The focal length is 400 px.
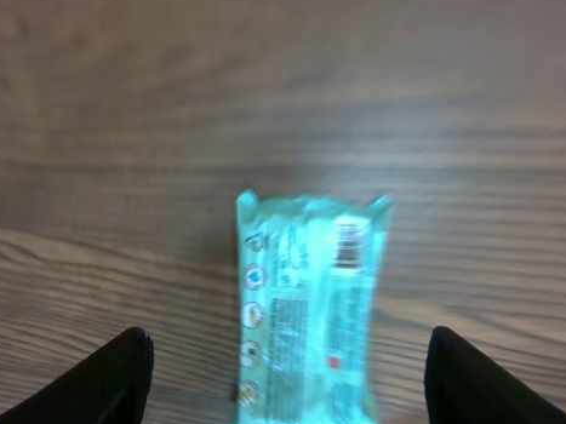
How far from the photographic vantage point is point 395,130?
22.1 cm

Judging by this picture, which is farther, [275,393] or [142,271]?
[142,271]

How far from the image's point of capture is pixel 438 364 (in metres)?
0.09

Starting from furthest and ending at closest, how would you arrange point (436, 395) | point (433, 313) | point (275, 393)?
point (433, 313), point (275, 393), point (436, 395)

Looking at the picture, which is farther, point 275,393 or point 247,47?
point 247,47

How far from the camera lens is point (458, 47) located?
22.1 cm

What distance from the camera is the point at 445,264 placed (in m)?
0.22

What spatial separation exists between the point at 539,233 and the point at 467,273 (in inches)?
1.83

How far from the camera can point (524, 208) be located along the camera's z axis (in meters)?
0.22

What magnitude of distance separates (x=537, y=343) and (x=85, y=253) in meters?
0.26

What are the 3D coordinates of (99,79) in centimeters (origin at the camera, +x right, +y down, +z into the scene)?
(-10.5, -7.7, 22.6)

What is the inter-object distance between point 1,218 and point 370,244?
21.0cm

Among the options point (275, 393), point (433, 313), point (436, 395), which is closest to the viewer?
point (436, 395)

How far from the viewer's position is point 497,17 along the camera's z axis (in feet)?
0.72

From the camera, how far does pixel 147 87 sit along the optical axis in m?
0.23

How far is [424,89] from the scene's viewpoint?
8.69 inches

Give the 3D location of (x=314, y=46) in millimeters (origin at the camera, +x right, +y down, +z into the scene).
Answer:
(18, -94, 223)

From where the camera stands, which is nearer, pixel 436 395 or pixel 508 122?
pixel 436 395

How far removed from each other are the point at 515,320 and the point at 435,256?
0.187ft

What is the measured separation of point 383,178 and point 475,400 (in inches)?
6.32

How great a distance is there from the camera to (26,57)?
0.23 meters

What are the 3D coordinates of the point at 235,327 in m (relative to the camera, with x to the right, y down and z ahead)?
(-0.026, 0.065, 0.221)

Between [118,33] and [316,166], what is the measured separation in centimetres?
13.8
